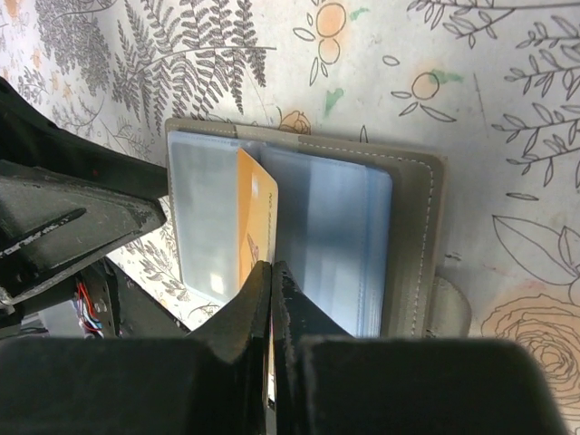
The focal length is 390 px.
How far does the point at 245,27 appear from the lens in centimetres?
16.7

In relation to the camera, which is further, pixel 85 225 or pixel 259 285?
pixel 85 225

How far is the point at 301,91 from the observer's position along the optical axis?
154mm

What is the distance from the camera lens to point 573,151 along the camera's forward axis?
0.100m

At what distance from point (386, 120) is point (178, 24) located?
129mm

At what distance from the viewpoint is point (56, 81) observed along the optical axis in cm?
33.9

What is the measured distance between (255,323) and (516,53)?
0.312 ft

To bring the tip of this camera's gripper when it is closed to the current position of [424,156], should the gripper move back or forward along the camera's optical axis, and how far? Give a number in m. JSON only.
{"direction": "back", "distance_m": 0.023}

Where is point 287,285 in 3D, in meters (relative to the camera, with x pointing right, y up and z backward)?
(-0.001, -0.020, -0.115)

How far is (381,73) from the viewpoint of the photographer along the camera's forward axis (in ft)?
0.426

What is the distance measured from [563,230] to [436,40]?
63 mm

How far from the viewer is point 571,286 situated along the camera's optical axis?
0.108 metres

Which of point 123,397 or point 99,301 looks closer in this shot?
point 123,397

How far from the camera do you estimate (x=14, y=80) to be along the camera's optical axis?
0.433 metres

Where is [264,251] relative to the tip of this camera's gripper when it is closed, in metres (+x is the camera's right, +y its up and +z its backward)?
(-0.003, 0.007, -0.004)

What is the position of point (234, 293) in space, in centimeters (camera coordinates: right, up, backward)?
(-2.9, -4.0, -20.4)

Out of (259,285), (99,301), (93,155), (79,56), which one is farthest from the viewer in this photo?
(99,301)

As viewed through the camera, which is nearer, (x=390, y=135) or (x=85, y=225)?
(x=390, y=135)

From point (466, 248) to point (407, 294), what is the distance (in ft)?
0.087

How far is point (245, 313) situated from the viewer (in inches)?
3.60

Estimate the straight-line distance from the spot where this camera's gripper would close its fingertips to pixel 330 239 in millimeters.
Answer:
25

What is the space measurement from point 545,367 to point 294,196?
0.324ft

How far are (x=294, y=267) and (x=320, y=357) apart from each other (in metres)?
0.132

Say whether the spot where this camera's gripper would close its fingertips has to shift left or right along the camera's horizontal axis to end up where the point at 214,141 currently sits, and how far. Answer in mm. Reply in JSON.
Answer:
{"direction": "left", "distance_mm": 29}

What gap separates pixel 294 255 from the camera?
0.534ft

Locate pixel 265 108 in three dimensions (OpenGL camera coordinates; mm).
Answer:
(-11, 47, -170)

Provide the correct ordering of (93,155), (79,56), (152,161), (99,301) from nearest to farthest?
(93,155) < (152,161) < (79,56) < (99,301)
